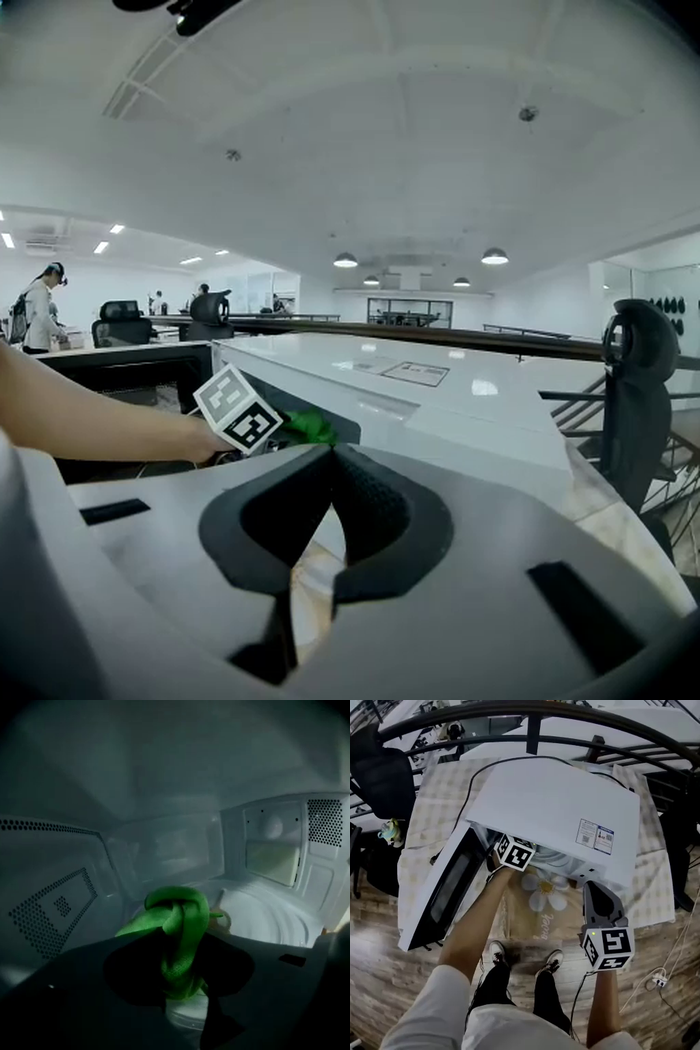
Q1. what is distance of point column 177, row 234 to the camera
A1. 2.32 m.

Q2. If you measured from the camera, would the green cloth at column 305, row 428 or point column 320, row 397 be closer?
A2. Point column 320, row 397.

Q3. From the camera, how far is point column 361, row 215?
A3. 4.13 m.

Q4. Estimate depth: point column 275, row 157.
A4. 2.34 m.

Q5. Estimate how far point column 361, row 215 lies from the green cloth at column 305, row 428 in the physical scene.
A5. 4.92 m.

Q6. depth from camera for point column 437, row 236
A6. 4.68 m.

